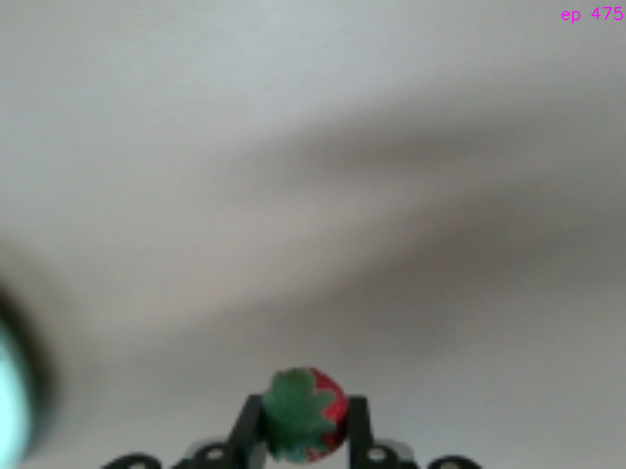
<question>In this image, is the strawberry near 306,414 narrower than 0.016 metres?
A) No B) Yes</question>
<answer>A) No</answer>
